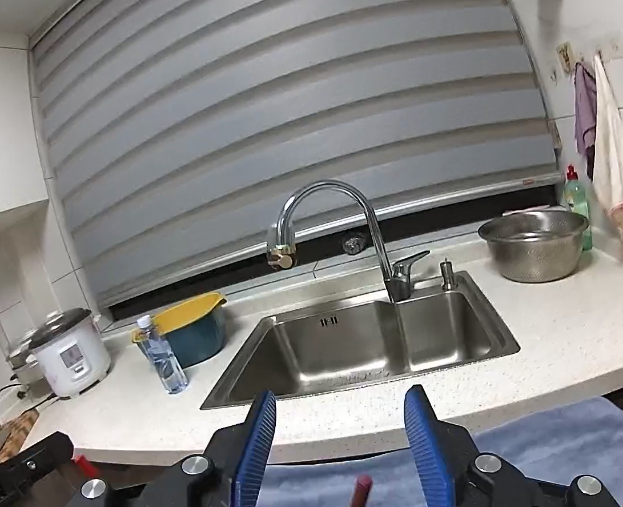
### the depth at point 258,238? Round it.
104 cm.

### Point 238,246 is how far from the camera? Round it.
106 cm.

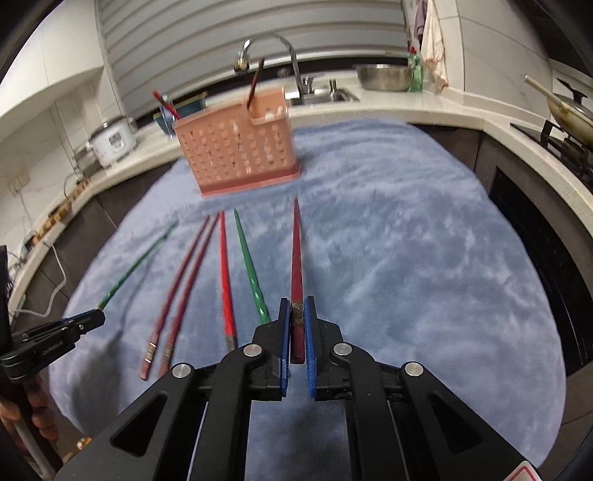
### the depth at point 470,357? Round it.
12 cm.

### Point 405,269 is how far from the camera? Round it.
19 cm.

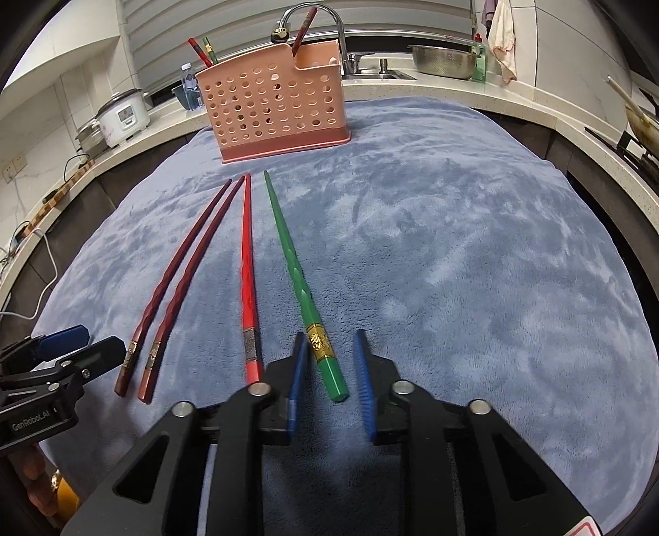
### the depth at point 323,304? Round it.
14 cm.

### Point 254,133 is how far from the camera? Round it.
28 cm.

